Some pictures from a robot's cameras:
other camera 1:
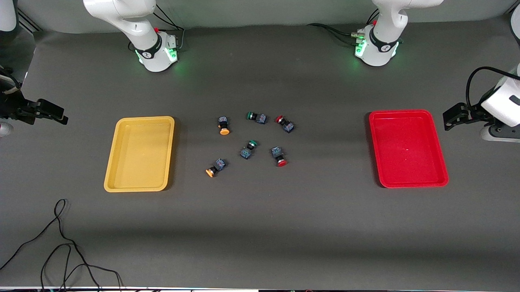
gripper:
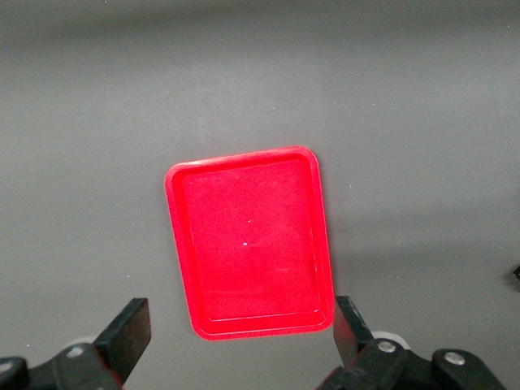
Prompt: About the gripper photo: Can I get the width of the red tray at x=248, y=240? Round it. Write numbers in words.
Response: twenty-seven centimetres

